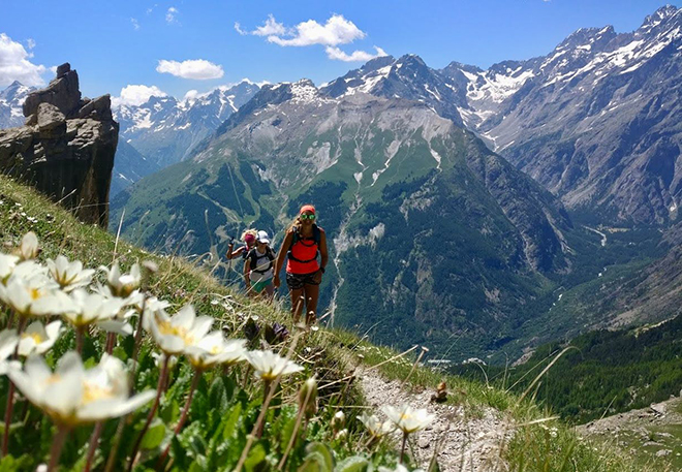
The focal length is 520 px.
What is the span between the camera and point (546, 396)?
213 inches

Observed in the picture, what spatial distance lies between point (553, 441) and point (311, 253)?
6376 millimetres

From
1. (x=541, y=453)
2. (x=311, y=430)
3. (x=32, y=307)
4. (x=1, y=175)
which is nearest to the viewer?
(x=32, y=307)

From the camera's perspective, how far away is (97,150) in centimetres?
3000

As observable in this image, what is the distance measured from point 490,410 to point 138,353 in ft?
24.5

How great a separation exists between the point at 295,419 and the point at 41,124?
2910 cm

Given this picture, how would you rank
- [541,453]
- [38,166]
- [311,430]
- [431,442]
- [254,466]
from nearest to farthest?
[254,466]
[311,430]
[541,453]
[431,442]
[38,166]

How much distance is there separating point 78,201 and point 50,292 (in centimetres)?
2462

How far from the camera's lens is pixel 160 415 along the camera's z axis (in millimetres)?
1938

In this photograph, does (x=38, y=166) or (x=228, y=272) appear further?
(x=38, y=166)

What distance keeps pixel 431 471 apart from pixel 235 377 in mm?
1482

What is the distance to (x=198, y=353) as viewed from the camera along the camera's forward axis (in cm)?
152

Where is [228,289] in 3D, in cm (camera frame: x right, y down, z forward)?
(-200, 96, 931)

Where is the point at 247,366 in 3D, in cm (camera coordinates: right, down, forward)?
(-58, 80, 321)

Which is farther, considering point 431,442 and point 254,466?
point 431,442

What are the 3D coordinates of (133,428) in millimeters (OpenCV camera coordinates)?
(-705, 654, 1774)

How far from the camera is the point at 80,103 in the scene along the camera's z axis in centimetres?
4791

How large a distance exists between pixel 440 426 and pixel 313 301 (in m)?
5.24

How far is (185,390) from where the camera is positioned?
2.43 meters

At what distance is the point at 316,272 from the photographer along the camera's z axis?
11992mm

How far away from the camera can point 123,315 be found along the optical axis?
1.96 meters

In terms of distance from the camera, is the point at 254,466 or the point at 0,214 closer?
the point at 254,466

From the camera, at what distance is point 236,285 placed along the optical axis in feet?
32.4
